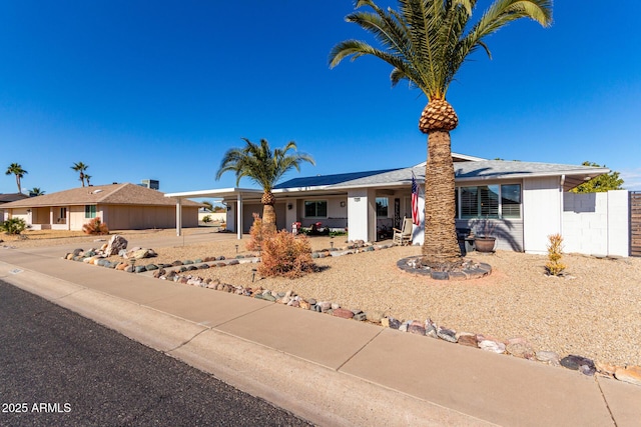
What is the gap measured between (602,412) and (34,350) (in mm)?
6412

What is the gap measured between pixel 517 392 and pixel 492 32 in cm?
829

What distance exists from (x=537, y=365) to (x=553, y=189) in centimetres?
918

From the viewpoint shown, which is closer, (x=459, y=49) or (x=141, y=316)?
(x=141, y=316)

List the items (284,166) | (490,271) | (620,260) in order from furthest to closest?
(284,166) > (620,260) > (490,271)

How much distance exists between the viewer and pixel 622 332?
422 cm

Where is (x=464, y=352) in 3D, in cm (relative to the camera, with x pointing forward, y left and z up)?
(371, -176, -171)

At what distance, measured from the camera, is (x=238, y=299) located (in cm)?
607

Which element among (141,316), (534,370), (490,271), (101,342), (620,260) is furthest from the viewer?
(620,260)

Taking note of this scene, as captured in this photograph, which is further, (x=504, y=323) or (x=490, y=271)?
(x=490, y=271)

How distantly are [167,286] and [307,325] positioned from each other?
167 inches

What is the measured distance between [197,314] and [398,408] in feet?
12.3

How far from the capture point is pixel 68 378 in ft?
11.0

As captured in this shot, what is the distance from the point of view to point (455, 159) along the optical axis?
16.8 metres

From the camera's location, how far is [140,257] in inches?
452

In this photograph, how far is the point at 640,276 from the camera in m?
7.03

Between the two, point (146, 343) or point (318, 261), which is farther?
point (318, 261)

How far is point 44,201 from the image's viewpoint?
32.0 m

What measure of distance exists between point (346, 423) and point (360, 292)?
12.4 ft

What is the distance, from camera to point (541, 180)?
413 inches

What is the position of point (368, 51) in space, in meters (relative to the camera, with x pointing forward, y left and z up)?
(8.58, -1.35, 4.61)

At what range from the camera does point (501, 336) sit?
4.17 meters

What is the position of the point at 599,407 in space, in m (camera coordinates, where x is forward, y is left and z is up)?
(2.66, -2.45, -1.71)
